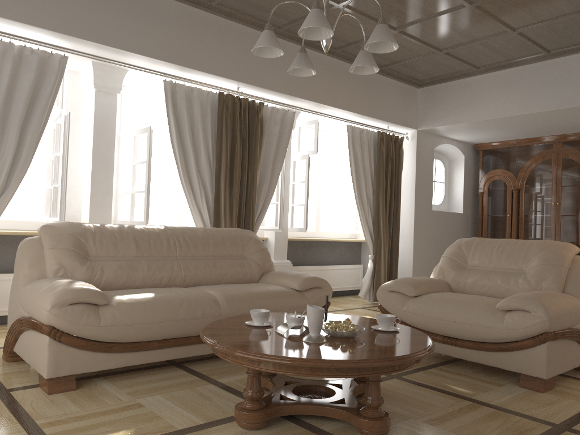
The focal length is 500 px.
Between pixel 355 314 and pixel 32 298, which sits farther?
pixel 355 314

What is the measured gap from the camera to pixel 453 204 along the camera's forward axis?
7599 mm

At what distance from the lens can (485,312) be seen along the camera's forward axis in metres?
3.24

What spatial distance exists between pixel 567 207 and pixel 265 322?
5.46 m

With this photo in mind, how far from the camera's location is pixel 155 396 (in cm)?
265

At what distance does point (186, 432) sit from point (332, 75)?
14.4 ft

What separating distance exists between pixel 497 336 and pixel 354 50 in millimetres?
3567

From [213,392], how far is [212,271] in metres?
1.23

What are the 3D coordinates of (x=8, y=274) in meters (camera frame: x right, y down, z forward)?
(-2.37, 0.48, 4.24)

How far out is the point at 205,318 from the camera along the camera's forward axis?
3172 mm

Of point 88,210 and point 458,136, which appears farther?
point 458,136

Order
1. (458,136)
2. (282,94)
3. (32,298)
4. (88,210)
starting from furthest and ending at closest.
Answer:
(458,136), (282,94), (88,210), (32,298)

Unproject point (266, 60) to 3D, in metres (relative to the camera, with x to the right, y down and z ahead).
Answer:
(-0.24, -1.57, 5.03)

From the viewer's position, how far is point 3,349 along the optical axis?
10.6 ft

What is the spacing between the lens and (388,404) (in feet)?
8.73

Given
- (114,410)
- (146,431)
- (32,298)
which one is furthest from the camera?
(32,298)

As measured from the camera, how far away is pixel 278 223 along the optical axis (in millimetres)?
5619

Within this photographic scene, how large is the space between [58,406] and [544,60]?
561 cm

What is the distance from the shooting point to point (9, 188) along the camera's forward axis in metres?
3.69

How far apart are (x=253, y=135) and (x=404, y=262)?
9.64 ft

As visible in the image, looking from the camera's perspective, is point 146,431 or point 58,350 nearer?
point 146,431

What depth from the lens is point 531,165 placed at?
6969 millimetres

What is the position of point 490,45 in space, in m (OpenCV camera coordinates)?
(2.09, -1.79, 5.23)
